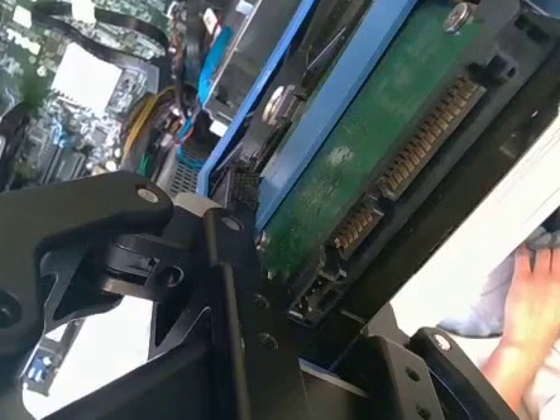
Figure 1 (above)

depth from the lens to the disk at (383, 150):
10.2 centimeters.
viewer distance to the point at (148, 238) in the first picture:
10.2 centimeters.
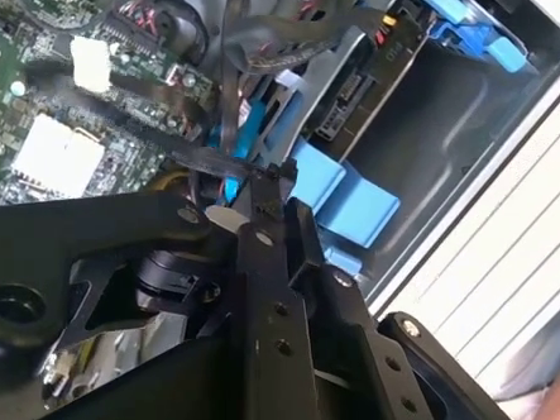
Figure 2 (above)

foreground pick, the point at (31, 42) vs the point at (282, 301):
The point at (282, 301).
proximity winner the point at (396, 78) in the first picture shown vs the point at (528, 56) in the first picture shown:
The point at (528, 56) in the first picture shown.
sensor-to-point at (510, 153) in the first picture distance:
9.1 centimeters.
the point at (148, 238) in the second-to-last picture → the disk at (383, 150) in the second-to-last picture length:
5.1 centimeters.
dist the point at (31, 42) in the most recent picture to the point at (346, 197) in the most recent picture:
20.7 centimeters.
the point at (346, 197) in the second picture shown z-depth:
21.4 centimeters.
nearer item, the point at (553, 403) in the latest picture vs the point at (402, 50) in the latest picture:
The point at (402, 50) in the latest picture.
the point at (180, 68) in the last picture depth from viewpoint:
30.6 centimeters.
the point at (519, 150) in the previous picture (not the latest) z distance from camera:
9.0 centimeters.
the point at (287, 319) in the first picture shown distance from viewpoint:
9.0 centimeters.
